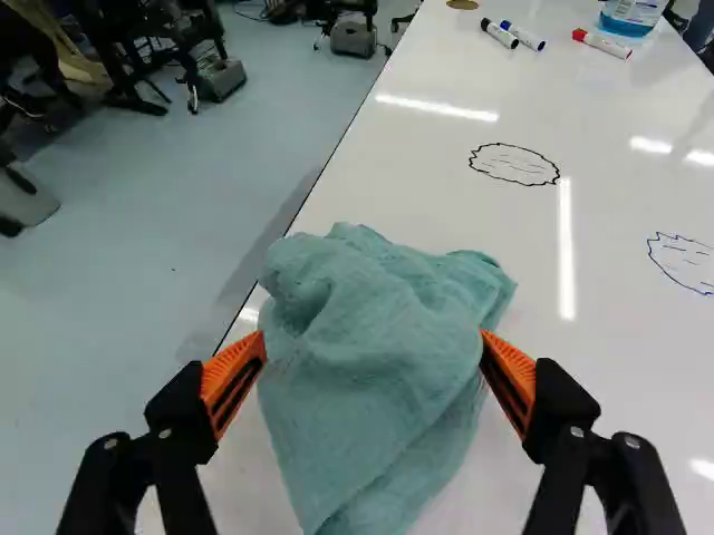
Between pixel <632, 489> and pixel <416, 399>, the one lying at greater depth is pixel <416, 399>.
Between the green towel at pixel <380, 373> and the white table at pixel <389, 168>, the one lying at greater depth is the white table.
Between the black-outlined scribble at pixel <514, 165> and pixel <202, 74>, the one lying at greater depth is pixel <202, 74>.
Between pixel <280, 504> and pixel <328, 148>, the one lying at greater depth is pixel <328, 148>.
